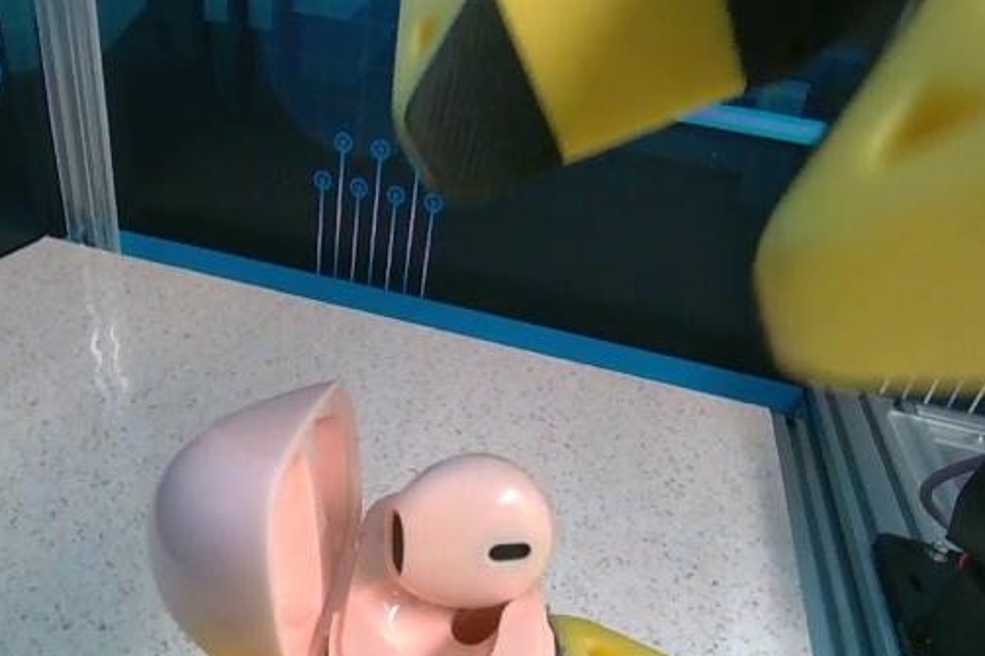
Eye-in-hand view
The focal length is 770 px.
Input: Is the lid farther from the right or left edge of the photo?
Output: Right.
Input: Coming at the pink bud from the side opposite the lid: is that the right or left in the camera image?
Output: Right.
